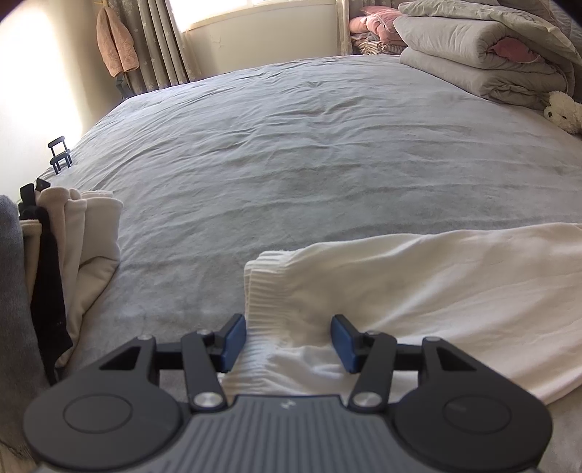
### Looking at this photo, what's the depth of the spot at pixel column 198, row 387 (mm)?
Maybe 66 millimeters.

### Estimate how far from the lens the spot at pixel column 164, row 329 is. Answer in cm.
Roughly 18.3 centimeters.

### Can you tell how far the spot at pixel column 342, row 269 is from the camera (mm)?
Close to 165 millimeters.

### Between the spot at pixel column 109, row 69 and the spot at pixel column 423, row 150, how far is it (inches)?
They're about 95.4 inches apart.

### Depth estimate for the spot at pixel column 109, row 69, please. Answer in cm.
About 145.6 centimeters from the camera.

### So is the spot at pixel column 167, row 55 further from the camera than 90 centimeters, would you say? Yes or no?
yes

